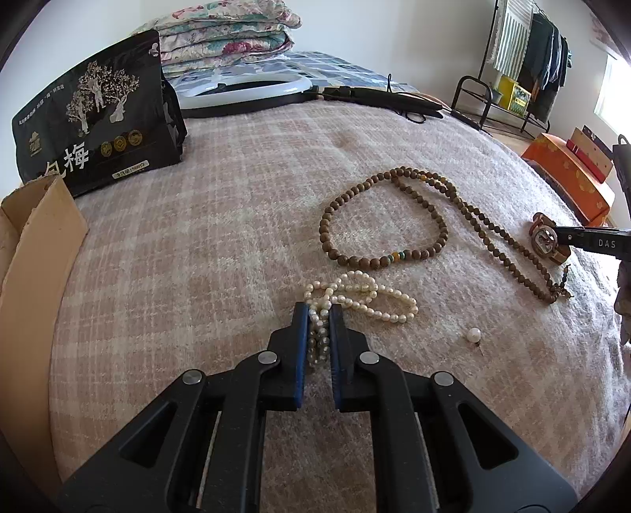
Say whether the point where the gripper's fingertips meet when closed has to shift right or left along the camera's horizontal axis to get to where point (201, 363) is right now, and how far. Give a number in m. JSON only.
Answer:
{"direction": "left", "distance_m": 0.056}

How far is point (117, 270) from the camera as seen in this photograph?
12.5 centimetres

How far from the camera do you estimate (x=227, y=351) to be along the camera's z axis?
0.105 meters

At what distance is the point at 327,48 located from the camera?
1124 millimetres

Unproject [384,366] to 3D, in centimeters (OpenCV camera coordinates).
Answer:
(2.2, 3.9, 7.1)

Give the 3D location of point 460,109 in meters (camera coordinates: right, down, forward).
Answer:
(1.243, -1.204, 1.572)

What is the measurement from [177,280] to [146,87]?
180mm

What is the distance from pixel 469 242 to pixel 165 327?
211 mm

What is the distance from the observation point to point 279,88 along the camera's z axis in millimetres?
293

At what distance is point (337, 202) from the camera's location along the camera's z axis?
170 millimetres

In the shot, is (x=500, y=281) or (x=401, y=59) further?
(x=401, y=59)

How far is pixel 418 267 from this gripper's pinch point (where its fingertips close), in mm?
69

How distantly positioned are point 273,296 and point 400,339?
0.071 metres

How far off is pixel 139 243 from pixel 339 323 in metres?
0.148

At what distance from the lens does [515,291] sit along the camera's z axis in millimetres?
134

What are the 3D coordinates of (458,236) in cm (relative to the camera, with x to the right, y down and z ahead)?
(10.8, -1.0, 16.3)

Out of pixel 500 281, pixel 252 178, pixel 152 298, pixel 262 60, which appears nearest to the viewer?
pixel 152 298

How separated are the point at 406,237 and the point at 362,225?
31 millimetres

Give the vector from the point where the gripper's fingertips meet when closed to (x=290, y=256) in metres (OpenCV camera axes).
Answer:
(-0.015, -0.030, 0.013)

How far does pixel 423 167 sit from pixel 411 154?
2.8 cm

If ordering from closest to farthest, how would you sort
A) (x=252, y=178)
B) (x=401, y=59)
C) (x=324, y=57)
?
(x=252, y=178) → (x=324, y=57) → (x=401, y=59)

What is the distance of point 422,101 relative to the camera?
0.337 m

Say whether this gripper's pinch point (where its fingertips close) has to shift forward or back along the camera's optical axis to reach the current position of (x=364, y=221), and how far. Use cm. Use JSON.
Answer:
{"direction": "forward", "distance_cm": 3.5}

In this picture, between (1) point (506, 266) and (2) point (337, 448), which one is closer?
(2) point (337, 448)

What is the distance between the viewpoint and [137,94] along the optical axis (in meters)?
0.143

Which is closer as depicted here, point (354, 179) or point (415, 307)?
point (415, 307)

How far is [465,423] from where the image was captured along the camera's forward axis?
4.8 cm
